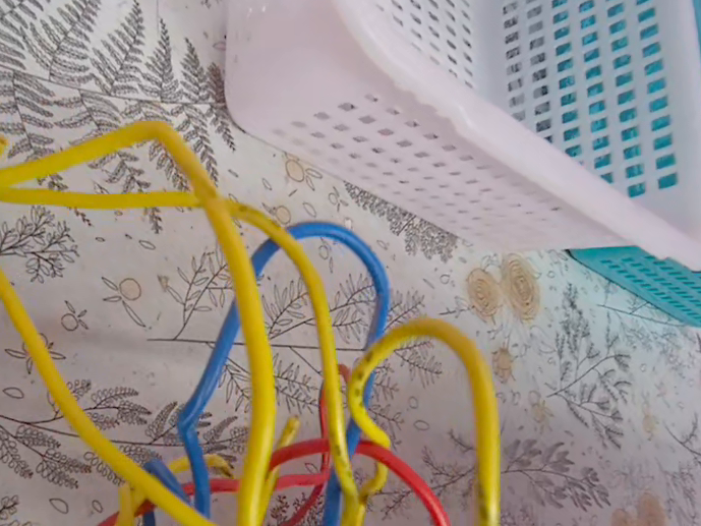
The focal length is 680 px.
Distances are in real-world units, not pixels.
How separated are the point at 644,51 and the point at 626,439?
22.7cm

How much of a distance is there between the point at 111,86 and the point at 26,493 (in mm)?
146

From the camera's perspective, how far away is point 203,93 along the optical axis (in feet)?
0.97

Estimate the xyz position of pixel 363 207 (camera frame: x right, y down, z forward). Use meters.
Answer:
(0.003, -0.024, 0.351)

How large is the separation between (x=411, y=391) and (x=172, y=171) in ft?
0.50

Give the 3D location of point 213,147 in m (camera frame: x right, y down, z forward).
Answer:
(-0.060, -0.044, 0.289)

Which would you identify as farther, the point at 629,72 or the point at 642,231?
the point at 629,72

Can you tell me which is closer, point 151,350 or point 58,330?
point 58,330

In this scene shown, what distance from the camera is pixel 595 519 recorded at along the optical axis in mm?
427

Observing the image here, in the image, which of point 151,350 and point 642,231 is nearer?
point 151,350

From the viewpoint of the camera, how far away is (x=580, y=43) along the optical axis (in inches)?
17.11

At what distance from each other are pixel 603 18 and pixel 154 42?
26.8 centimetres

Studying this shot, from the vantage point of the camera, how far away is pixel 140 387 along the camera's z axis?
0.767 ft

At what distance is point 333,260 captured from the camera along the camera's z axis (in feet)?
1.06

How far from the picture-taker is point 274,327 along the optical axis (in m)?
0.29

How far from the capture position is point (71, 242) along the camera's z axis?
0.23m

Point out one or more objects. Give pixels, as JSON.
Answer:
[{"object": "cables", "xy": [240, 455]}]

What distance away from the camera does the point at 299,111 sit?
268 mm
